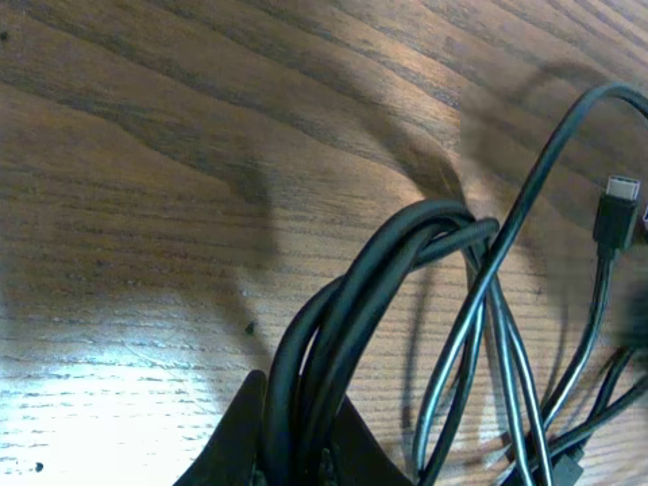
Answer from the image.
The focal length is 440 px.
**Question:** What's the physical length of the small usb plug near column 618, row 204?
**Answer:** 1.2 inches.

